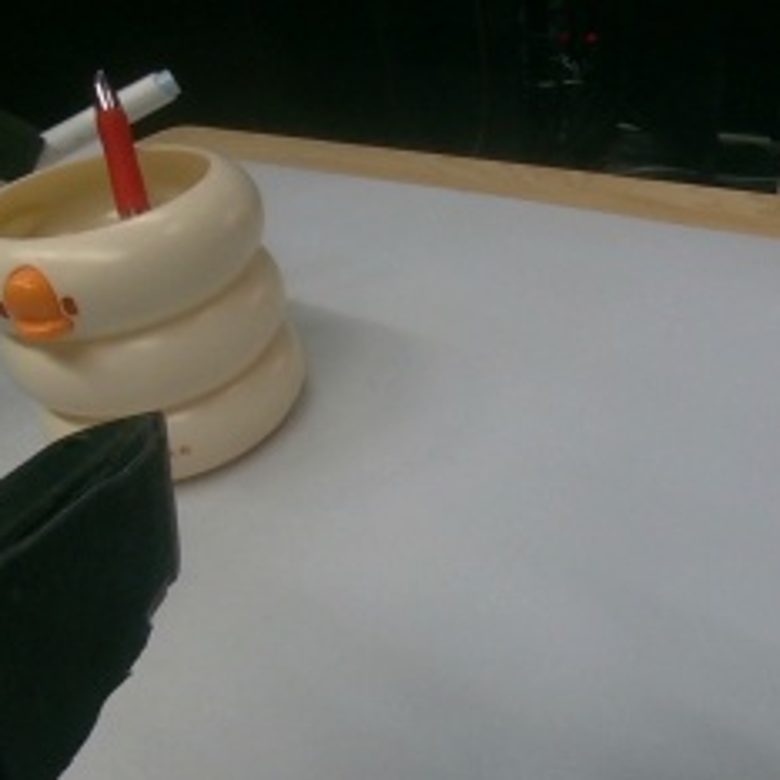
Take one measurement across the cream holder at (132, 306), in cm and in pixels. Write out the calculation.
True size ≈ 9.6 cm
Opposite edges: (0, 356), (281, 276)
Apparent size = √((281 − 0)² + (356 − 276)²) = 292 px
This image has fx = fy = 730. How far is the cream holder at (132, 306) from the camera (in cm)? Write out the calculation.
Depth = focal length × true size ÷ apparent size = 730 × 9.6 ÷ 292 = 24.0 cm
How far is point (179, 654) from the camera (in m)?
0.214
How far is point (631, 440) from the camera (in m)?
0.265
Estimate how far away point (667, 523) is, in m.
0.233
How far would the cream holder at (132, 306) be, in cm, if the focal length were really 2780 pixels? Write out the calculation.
Depth = focal length × true size ÷ apparent size = 2780 × 9.6 ÷ 292 = 91.4 cm
